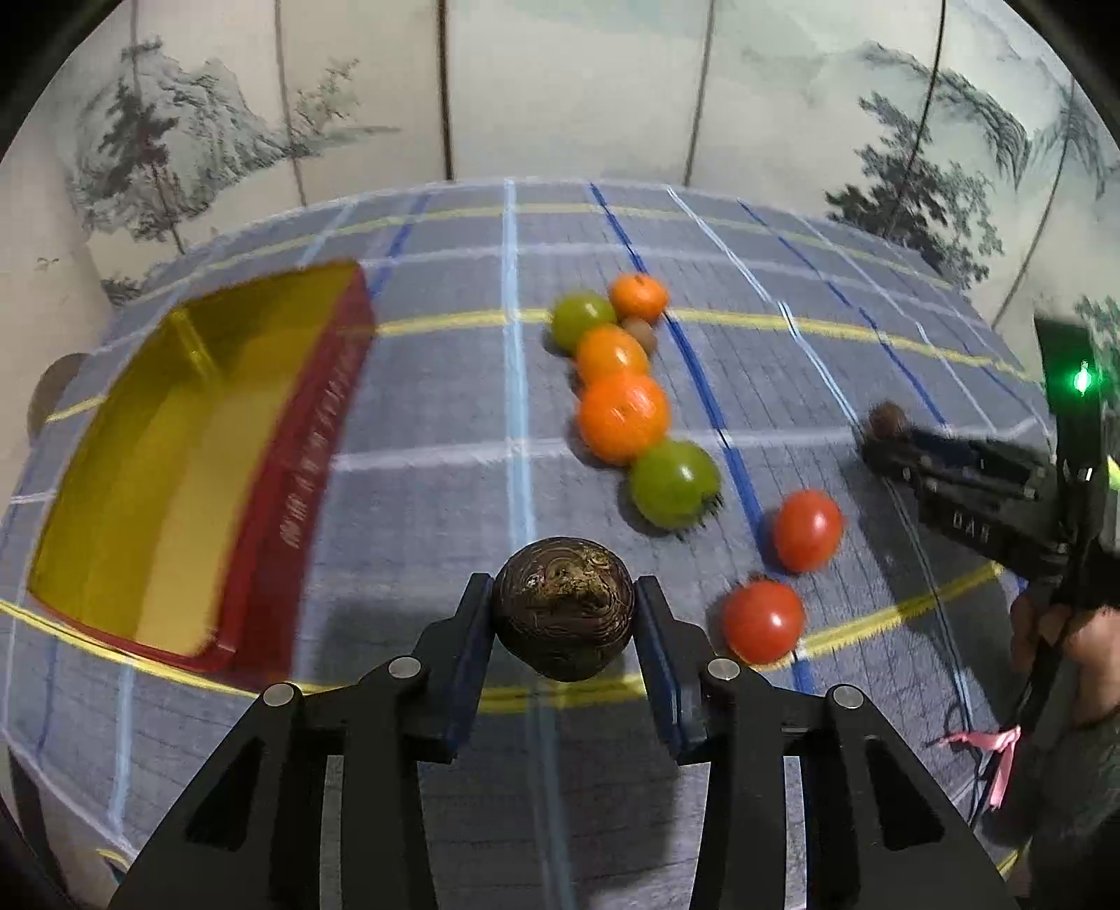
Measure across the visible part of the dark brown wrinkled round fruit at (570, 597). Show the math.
Actual size ≈ 3.7 cm
Endpoints: (524, 661), (606, 549)
Apparent size = sqrt((606 - 524)^2 + (661 - 549)^2) = 139 px
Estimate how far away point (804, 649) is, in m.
0.14
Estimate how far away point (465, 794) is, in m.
0.11
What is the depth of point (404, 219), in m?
0.38
